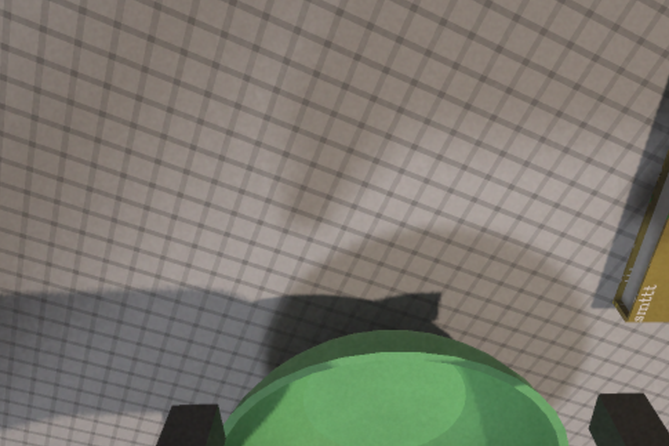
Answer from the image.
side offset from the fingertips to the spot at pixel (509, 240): 3.7 cm right
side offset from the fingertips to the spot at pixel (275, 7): 3.2 cm left
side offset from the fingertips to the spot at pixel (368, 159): 0.9 cm left
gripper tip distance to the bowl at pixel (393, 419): 8.5 cm
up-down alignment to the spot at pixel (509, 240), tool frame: 1.7 cm up
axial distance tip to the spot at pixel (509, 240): 5.4 cm
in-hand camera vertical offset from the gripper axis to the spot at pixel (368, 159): 4.7 cm up
